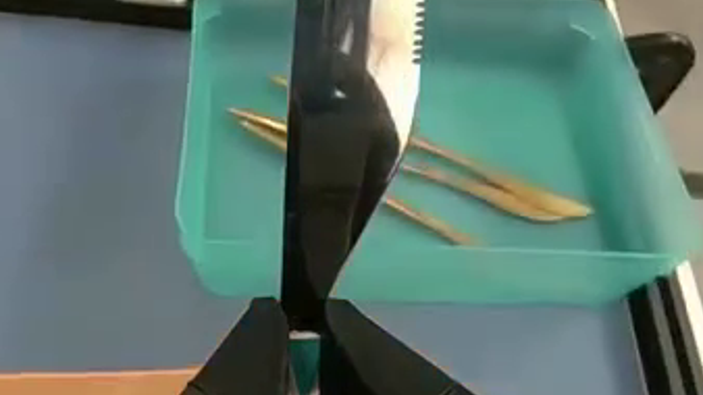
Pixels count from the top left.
Quick one: depth of the silver knife near x=352, y=5 (mm)? Approx. 96 millimetres
Let me know the depth of the blade near x=300, y=275. Give it in mm. Approx. 102 millimetres
How far from the camera would you say the spot at x=196, y=229 is (mm)? Approx. 360 millimetres
Say which is more distant from the camera: the spot at x=402, y=13 or the spot at x=697, y=69. The spot at x=697, y=69
So which is further, the spot at x=61, y=258 or the spot at x=406, y=94? The spot at x=61, y=258
What is the true 3D distance from the silver knife near x=352, y=5 to the blade near x=300, y=275 (mm)? Approx. 40 millimetres
